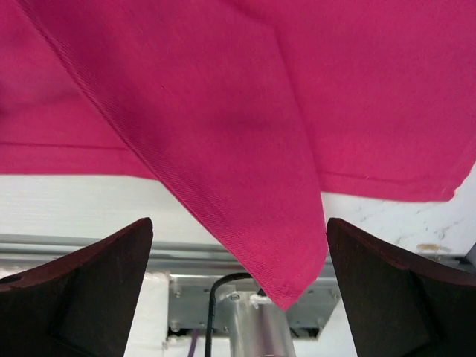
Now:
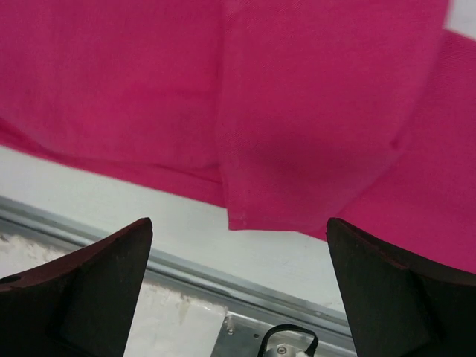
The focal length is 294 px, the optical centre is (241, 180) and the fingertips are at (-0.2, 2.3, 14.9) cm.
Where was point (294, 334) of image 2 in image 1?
[244, 280]
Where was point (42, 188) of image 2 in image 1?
out of view
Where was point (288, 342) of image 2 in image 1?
[239, 288]
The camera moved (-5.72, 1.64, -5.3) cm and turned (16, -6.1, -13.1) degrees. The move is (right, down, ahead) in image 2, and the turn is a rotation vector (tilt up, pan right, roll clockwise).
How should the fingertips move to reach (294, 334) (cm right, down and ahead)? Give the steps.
Same point in image 1: (244, 280)
Lens distortion: small
With the camera's turn undone = (244, 280) rotated by (-16, 6.1, 13.1) degrees = (241, 385)
Disparity in x = 241 - 294 = -53 px
Pixels from centre = 241 - 241 = 0 px
Depth = (focal length * move right - pixels from centre * move ahead) / disparity = (294 * (-5.72) - 0 * (-5.3)) / (-53) = (-1681.68 - 0) / (-53) = -1681.68 / (-53) = 31.7 cm
Right of the camera: about 5.8 cm
Down from the camera: about 16.8 cm
From the fingertips = (right, down, depth) - fingertips = (5.8, 16.8, 31.7) - (-0.2, 2.3, 14.9) = (6.0, 14.5, 16.8) cm
Between the fingers? no
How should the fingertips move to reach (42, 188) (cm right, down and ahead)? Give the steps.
Same point in image 1: out of view, so can't triangulate
Depth: about 30.5 cm
Right of the camera: about -21.0 cm
Down from the camera: about 0.8 cm
From the fingertips = (right, down, depth) - fingertips = (-21.0, 0.8, 30.5) - (-0.2, 2.3, 14.9) = (-20.8, -1.5, 15.6) cm
Between the fingers? no
